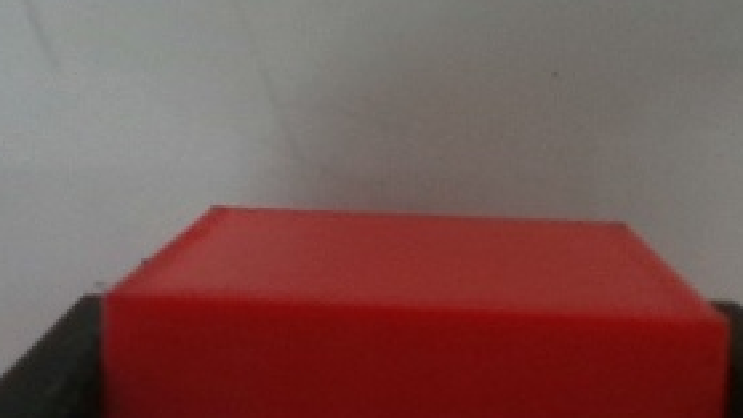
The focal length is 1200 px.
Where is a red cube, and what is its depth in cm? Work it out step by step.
Position in the image: (414, 387)
Endpoints: (105, 384), (723, 384)
Size in the image = 723 − 105 = 618 px
Real size ≈ 5.2 cm
Depth = focal length × real size / size in the image = 1200 × 5.2 / 618 = 10.1 cm
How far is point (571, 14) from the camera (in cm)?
15.7
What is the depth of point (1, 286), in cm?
15.9
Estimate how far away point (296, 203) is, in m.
0.16
